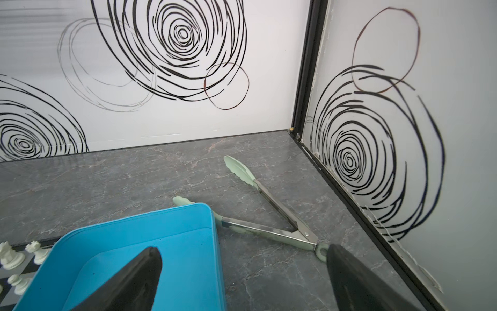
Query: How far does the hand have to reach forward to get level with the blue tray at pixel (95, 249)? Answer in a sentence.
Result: To be level with the blue tray at pixel (95, 249), the gripper must still advance 97 mm.
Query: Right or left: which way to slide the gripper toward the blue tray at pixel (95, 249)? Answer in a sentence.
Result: With the gripper as reference, the blue tray at pixel (95, 249) sits to the left.
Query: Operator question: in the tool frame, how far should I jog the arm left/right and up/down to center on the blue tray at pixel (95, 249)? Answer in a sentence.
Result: The alignment correction needed for the blue tray at pixel (95, 249) in the gripper's own frame is 198 mm left and 128 mm down.
